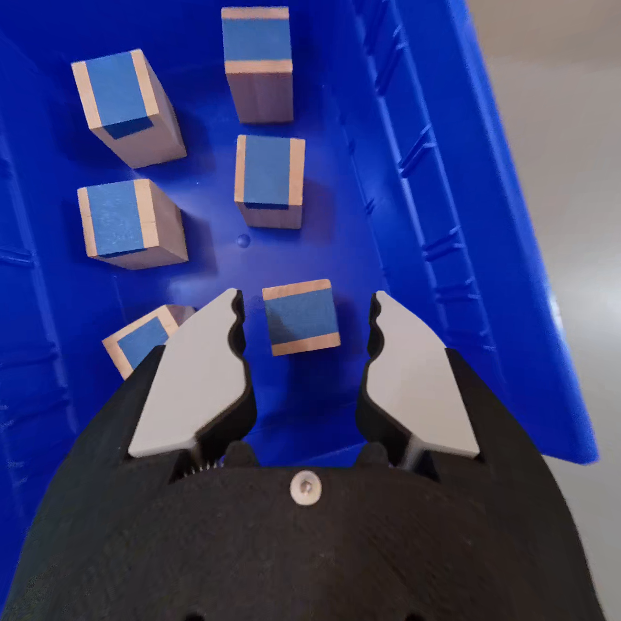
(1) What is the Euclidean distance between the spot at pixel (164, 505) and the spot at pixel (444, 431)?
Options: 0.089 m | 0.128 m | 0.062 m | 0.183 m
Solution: 0.062 m
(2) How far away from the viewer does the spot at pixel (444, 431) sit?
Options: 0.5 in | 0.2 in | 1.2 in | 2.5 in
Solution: 2.5 in
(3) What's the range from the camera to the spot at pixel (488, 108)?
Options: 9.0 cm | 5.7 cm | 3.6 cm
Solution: 9.0 cm
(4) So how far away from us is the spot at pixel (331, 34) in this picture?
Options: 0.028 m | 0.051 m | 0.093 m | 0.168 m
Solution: 0.168 m
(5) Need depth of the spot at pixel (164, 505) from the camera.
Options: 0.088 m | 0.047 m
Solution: 0.047 m
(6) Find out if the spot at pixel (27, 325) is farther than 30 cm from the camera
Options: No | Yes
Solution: No
